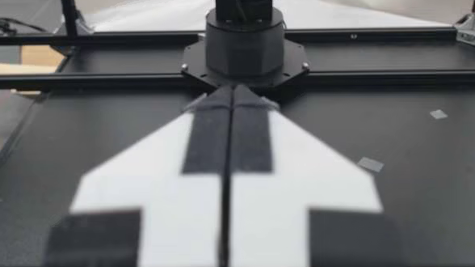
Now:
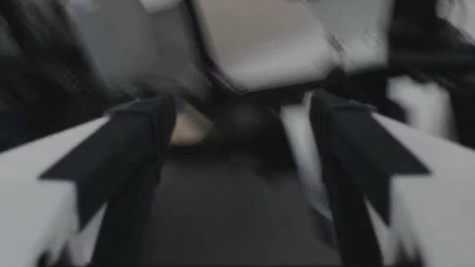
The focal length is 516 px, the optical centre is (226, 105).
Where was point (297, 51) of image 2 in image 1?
[144, 2]
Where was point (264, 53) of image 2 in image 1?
out of view
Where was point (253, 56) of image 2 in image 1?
out of view
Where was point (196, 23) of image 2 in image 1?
out of view
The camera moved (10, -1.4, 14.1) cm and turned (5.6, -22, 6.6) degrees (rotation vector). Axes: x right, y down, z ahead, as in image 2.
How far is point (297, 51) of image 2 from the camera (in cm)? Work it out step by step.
Match in image 1: (144, 2)
Lens distortion: small
With the camera's turn undone = (144, 2) rotated by (-5.6, 22, -6.6) degrees = (336, 52)
Parallax in x = 336 - 297 = 39 px
Pixels from centre = 336 - 226 = 110 px
Depth = (focal length * move right - pixels from centre * move ahead) / parallax = (516 * 10 - 110 * 14.1) / 39 = (5160 - 1551) / 39 = 3609 / 39 = 92.5 cm
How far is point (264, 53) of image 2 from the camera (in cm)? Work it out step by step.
Match in image 1: out of view, so can't triangulate
Depth: about 93.1 cm
